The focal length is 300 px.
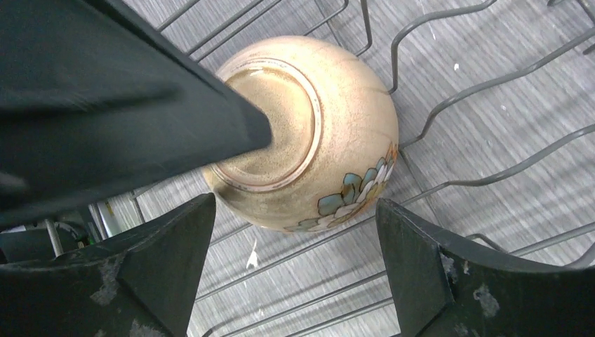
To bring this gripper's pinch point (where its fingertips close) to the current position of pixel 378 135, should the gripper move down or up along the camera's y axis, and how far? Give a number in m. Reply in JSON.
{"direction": "up", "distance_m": 0.032}

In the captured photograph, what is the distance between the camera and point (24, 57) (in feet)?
0.222

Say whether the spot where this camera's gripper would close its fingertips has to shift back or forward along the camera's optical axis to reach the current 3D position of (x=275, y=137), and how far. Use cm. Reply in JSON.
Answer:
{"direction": "back", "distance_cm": 2.0}

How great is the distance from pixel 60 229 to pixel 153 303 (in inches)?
9.39

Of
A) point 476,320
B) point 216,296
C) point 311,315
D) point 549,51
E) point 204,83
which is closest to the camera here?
point 476,320

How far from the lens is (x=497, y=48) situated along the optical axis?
179 mm

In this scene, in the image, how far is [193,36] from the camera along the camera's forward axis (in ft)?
0.815

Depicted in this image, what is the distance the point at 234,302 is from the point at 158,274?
0.507 ft

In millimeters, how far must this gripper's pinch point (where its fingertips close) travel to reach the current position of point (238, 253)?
102

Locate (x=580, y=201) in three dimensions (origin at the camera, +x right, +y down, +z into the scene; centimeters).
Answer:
(15.4, 1.7, 16.5)

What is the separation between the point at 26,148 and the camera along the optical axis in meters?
0.065

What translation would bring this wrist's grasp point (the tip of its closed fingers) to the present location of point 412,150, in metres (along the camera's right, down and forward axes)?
(0.075, -0.029, 0.043)

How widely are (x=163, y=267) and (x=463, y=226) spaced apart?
0.167 metres

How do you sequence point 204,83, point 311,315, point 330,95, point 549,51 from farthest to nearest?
point 311,315
point 549,51
point 330,95
point 204,83

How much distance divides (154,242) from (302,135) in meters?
0.067

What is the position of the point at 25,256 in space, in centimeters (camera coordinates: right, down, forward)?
(-20.6, 6.5, 22.6)

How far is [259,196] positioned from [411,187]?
0.347 ft

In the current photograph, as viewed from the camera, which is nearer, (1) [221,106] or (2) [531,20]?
(1) [221,106]

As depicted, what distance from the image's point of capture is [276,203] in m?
0.134

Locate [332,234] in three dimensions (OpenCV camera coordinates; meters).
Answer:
(0.023, 0.044, 0.207)

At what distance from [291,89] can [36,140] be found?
0.283 ft

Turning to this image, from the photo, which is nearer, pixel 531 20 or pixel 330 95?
pixel 330 95

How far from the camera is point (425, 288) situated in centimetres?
9.1

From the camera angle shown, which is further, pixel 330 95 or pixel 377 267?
pixel 377 267

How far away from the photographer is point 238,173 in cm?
13.6

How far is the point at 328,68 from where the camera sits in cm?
13.1

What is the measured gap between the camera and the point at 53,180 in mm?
68
